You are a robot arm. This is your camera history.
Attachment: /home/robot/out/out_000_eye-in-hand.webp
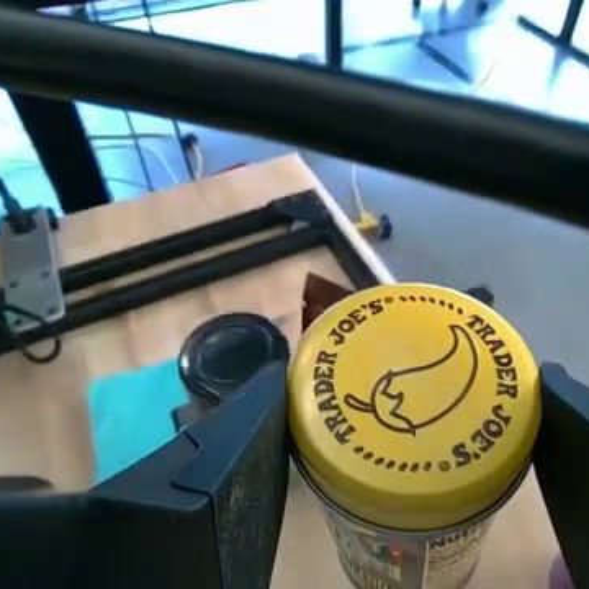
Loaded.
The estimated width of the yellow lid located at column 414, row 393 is 4.3 centimetres.
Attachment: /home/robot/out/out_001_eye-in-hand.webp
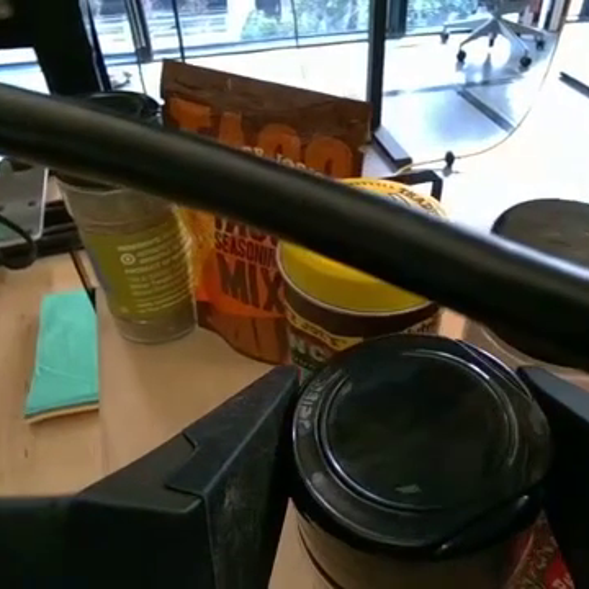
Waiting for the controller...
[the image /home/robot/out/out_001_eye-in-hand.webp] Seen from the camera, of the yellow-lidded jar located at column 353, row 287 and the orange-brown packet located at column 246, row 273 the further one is the orange-brown packet.
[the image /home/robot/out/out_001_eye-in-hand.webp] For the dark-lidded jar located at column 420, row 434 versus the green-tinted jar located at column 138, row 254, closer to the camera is the dark-lidded jar.
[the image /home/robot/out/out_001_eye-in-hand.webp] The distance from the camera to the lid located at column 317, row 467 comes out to 8.7 centimetres.
